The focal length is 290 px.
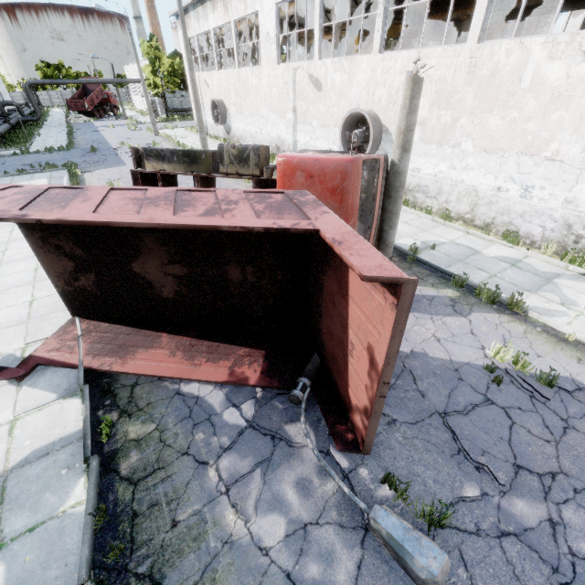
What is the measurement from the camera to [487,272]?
836cm

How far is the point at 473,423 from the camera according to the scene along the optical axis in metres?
4.69

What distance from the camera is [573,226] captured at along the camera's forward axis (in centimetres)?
852

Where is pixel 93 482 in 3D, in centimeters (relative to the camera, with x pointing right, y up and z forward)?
(-272, -259, 400)

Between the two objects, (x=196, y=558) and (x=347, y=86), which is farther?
(x=347, y=86)

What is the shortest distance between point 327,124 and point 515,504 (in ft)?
54.6

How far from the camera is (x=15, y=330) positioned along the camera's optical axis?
6.73m

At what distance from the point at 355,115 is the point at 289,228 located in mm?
12968

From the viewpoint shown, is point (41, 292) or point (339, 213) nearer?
point (339, 213)

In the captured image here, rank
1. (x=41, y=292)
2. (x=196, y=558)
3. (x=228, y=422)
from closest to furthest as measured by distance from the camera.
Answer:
(x=196, y=558)
(x=228, y=422)
(x=41, y=292)

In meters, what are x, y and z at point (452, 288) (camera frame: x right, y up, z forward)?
(4.26, 0.11, 7.77)

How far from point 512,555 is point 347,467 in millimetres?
2013

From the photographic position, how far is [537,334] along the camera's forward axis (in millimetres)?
6336

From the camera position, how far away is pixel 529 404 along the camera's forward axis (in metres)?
4.98

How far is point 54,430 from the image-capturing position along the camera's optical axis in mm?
4746

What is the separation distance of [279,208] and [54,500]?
16.4ft

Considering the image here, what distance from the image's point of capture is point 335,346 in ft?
14.9

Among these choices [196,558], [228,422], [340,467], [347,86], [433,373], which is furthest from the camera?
[347,86]

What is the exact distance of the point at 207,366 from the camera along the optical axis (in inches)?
221

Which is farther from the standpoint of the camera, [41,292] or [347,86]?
[347,86]

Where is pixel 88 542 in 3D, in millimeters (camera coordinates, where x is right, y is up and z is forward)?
(-2424, -2966, 3471)

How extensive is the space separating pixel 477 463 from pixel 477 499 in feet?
1.63

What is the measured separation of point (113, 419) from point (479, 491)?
5.60 m
